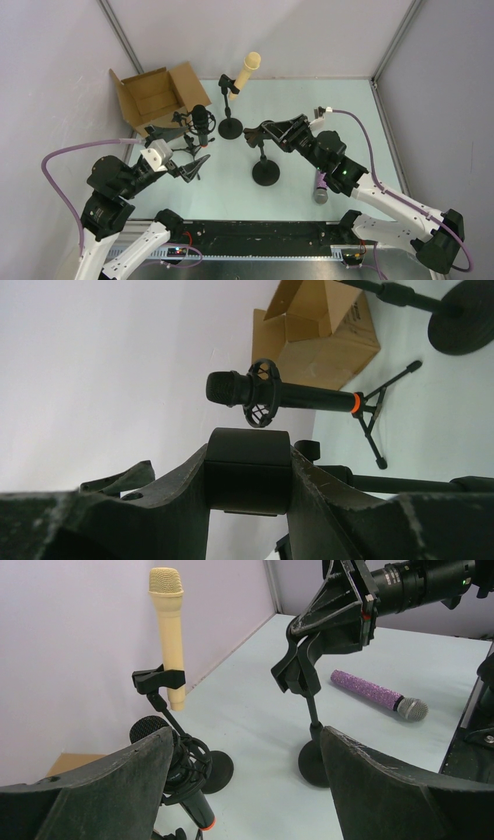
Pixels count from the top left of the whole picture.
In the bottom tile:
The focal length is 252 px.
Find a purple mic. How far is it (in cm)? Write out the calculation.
Position in the image: (367, 688)
Endpoints: (330, 679), (426, 714)
Size in pixels = sqrt((426 - 330)^2 + (714 - 679)^2) = 102 px
Real size ≈ 23.9 cm
Depth = focal length * real size / size in pixels = 252 * 23.9 / 102 = 59.0 cm
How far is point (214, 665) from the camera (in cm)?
94.4
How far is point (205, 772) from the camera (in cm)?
29.8
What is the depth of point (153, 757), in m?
0.119
